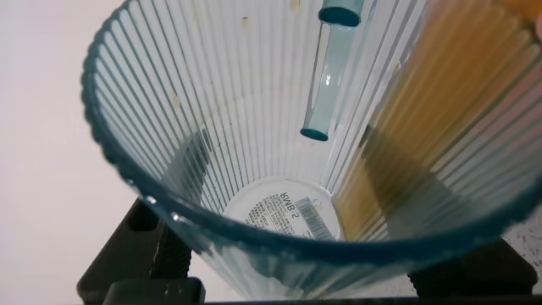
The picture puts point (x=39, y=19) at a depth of 12.8 inches.
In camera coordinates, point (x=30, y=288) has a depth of 10.2 inches.
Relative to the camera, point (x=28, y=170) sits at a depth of 11.2 inches.
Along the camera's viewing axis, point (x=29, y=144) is 11.5 inches out.
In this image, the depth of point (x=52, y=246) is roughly 10.5 inches.
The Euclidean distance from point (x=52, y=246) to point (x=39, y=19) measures 10.5 inches.
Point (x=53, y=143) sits 11.4 inches from the camera.
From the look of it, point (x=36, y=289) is 10.2 inches from the camera.
